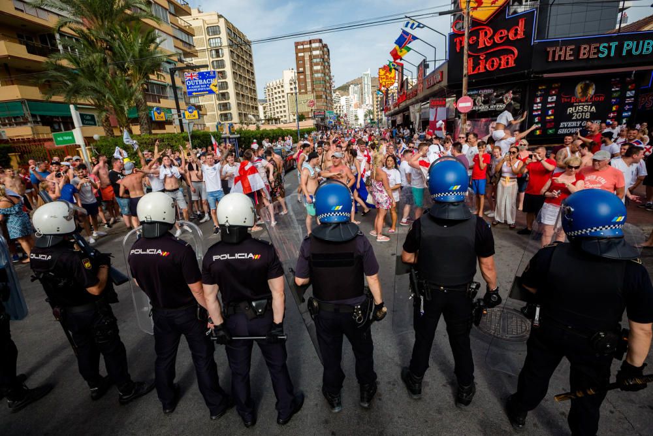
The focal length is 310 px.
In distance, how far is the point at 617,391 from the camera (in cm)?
277

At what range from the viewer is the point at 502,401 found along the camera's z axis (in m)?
2.74

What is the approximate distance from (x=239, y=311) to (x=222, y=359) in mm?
1504

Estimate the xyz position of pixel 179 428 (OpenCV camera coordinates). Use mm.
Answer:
(-1294, 1856, 2705)

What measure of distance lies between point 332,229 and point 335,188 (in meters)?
0.32

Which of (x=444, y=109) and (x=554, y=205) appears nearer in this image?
(x=554, y=205)

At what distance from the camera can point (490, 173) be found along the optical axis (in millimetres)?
8414

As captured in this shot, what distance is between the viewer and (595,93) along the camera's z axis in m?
13.4

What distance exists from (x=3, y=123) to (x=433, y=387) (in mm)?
33283

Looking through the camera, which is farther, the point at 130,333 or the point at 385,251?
the point at 385,251

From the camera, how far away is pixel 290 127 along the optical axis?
65562 mm

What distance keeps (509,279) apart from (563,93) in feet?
44.6

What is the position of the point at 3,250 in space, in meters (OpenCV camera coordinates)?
(-3.22, 0.32, 3.05)

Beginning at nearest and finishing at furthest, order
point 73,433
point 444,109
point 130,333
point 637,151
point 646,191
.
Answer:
point 73,433, point 130,333, point 637,151, point 646,191, point 444,109

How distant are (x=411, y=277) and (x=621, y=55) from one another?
16.7m

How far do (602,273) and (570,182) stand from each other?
3412mm

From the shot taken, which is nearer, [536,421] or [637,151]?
[536,421]

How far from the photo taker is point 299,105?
61.6m

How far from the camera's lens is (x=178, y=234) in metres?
2.81

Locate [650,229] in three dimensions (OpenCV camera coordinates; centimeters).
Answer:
(659, 24, 624)

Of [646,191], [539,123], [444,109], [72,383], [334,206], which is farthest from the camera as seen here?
[444,109]

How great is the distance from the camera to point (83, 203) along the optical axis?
7984 millimetres

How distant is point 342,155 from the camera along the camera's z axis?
680 cm
